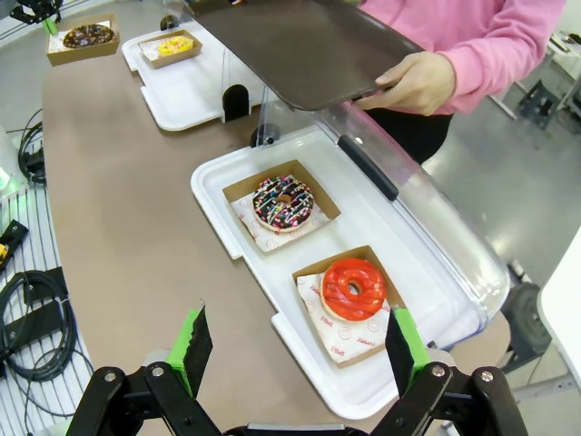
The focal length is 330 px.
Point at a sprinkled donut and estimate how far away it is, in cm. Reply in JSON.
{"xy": [283, 202], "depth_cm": 49.8}
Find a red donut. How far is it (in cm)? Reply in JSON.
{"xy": [358, 302], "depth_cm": 42.9}
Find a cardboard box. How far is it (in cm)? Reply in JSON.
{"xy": [245, 186], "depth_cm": 52.0}
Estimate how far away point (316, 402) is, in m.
0.39
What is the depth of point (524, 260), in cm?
168.0
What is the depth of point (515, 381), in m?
1.22
